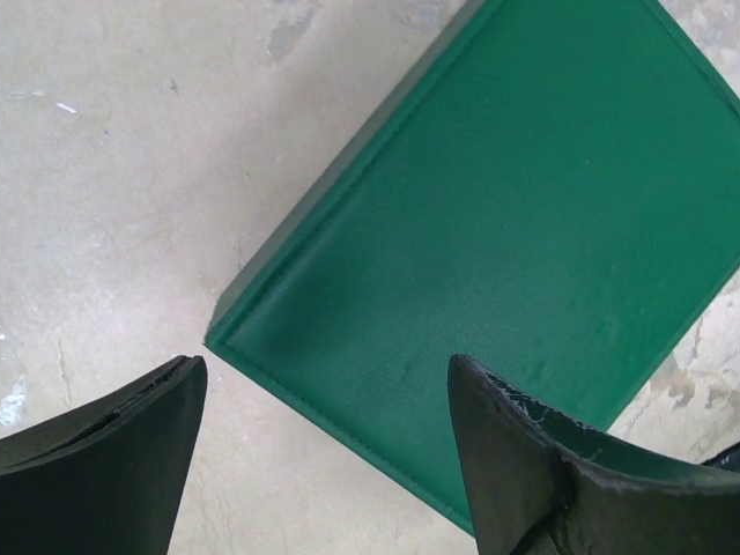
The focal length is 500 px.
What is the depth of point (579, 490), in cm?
6.5
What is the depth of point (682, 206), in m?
0.218
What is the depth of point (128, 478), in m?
0.096
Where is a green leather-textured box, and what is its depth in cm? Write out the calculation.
Pixel: (542, 207)
Edges: (346, 444), (685, 36)
Apparent size = √((685 − 346)² + (444 − 36)²) = 530 px
Physical size ≈ 22.3 cm
Distance from the camera = focal length × physical size ÷ apparent size = 500 × 22.3 ÷ 530 = 21.0 cm
